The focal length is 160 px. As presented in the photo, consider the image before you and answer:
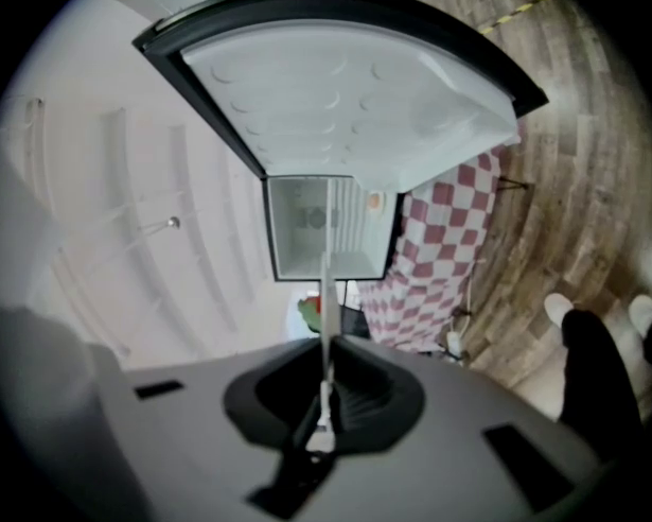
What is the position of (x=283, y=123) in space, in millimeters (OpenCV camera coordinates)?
(-68, -219, 203)

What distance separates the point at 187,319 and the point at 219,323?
105.5 centimetres

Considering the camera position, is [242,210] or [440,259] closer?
[440,259]

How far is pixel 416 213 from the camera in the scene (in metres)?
0.45

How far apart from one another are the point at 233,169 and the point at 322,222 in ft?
10.41

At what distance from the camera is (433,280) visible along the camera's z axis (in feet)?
1.71

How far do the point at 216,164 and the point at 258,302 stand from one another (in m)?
3.48

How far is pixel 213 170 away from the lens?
2.54 metres

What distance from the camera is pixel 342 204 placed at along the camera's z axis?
2.239ft

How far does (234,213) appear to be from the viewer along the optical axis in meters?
3.12

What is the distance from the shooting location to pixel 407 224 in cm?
49.5

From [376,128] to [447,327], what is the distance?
4.675 feet

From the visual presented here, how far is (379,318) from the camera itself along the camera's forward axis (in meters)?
0.75

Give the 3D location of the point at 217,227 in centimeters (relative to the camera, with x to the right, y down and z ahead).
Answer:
(-238.4, -73.7, 308.4)

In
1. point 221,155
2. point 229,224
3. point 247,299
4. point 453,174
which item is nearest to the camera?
point 453,174

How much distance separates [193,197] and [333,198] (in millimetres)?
3349

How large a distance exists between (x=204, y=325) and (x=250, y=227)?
7.784ft

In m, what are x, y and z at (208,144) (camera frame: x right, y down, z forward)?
(-2.206, -2.180, 2.180)

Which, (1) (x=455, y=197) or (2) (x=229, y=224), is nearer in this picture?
(1) (x=455, y=197)

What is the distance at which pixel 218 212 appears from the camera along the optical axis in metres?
2.97

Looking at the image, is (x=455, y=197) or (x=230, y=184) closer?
(x=455, y=197)

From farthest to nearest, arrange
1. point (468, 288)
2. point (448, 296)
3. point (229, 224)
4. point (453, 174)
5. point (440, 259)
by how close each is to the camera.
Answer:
point (229, 224), point (468, 288), point (448, 296), point (440, 259), point (453, 174)

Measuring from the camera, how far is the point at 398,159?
12.04 inches
